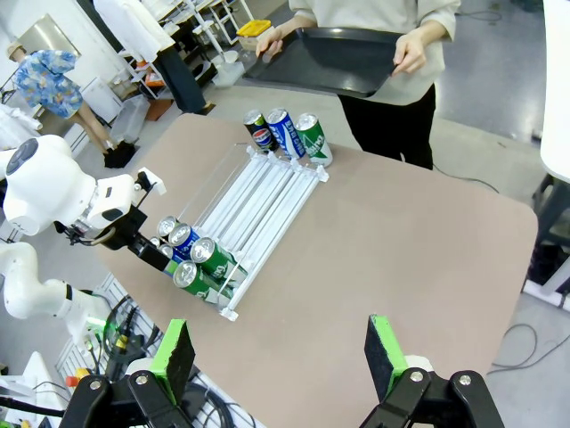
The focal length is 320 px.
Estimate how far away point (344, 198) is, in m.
0.682
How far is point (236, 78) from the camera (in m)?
2.942
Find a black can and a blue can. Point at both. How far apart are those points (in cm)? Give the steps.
Black can: at (254, 120), depth ≈ 75.1 cm
Blue can: at (280, 122), depth ≈ 69.0 cm
Offset in the image plane ≈ 6.8 cm
Depth offset = 75.1 − 69.0 = 6.1 cm
Distance = √(offset in the image plane² + depth offset²) = √(6.8² + 6.1²) = 9.1 cm
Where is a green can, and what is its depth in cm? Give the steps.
Position in the image: (216, 260)
Opposite edges: (209, 273), (227, 251)
Apparent size = √((227 − 209)² + (273 − 251)²) = 28 px
True size ≈ 5.3 cm
Distance = focal length × true size ÷ apparent size = 320 × 5.3 ÷ 28 = 60.6 cm
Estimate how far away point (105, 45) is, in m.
3.428
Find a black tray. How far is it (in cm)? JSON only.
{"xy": [347, 61], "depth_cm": 72.6}
